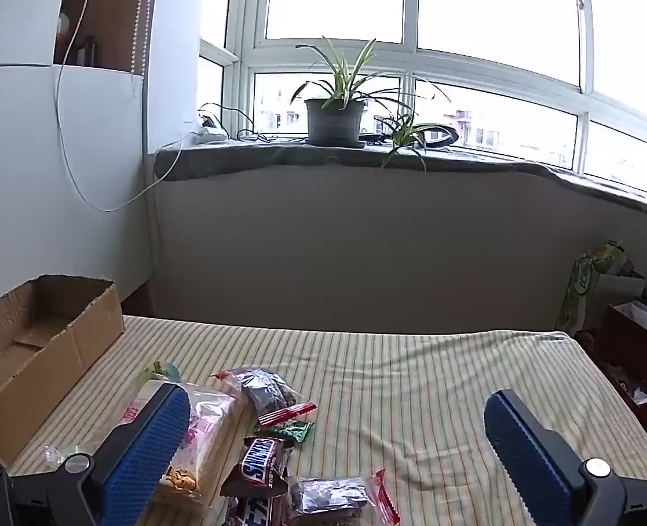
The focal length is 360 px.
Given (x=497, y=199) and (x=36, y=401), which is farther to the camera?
(x=497, y=199)

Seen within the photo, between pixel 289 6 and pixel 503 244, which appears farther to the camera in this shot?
pixel 289 6

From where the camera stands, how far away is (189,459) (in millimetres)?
201

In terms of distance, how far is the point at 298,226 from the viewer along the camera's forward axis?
796 millimetres

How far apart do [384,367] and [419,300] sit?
504mm

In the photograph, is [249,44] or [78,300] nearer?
[78,300]

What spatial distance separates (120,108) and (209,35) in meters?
0.75

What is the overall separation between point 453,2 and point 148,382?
1.73 m

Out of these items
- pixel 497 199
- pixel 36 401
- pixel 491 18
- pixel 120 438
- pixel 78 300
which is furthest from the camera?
pixel 491 18

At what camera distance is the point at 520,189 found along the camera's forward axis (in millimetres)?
725

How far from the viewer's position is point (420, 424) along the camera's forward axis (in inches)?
10.95

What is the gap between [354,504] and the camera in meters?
0.17

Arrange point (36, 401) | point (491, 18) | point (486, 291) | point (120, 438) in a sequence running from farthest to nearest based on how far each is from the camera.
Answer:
1. point (491, 18)
2. point (486, 291)
3. point (36, 401)
4. point (120, 438)

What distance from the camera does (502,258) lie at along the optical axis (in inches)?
30.85

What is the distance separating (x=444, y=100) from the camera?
137.8cm

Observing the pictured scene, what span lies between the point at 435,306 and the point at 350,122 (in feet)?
1.59

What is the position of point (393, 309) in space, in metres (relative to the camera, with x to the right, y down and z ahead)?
(0.168, 0.110, 0.841)

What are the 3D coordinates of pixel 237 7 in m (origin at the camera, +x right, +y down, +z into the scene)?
(-0.379, -1.114, 1.232)

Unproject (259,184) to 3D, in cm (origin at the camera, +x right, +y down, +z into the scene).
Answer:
(-14.3, -17.5, 77.5)

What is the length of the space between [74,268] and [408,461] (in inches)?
25.64

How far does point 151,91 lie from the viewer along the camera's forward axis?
2.438ft

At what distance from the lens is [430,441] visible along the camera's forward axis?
258 mm

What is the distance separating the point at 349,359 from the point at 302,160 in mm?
506
